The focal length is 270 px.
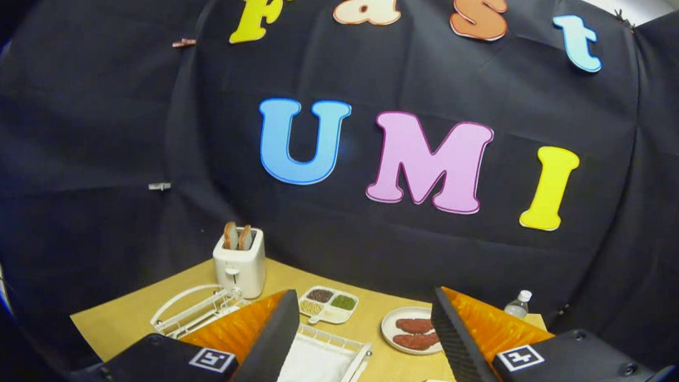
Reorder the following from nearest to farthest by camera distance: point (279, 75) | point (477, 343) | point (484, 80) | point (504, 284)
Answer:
point (477, 343), point (484, 80), point (504, 284), point (279, 75)

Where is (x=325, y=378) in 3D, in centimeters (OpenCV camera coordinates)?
(-4.3, 44.0, 43.2)

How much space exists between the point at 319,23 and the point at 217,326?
1.018 m

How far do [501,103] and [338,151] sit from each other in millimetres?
536

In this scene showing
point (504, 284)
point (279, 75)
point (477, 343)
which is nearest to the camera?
point (477, 343)

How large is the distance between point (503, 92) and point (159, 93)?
4.173ft

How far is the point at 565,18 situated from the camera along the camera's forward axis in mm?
506

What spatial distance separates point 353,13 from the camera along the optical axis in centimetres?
75.8

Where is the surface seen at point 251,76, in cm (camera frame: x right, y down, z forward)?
(-34.2, -48.7, 90.5)

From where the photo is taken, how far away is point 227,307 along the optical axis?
24.78 inches

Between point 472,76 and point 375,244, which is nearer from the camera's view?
point 472,76

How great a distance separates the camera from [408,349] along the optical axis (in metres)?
0.521

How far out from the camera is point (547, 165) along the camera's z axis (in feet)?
2.149

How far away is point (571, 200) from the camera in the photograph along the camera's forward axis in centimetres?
64.3

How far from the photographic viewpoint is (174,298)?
0.611 metres

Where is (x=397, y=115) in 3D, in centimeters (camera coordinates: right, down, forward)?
(16.9, -26.0, 77.2)

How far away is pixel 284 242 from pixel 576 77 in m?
1.233

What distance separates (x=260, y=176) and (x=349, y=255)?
1.453 feet

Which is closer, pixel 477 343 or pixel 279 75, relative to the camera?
pixel 477 343

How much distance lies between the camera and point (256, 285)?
705 millimetres

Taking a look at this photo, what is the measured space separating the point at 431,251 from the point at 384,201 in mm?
237

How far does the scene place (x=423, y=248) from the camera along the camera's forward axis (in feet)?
2.671

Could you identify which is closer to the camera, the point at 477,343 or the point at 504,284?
the point at 477,343
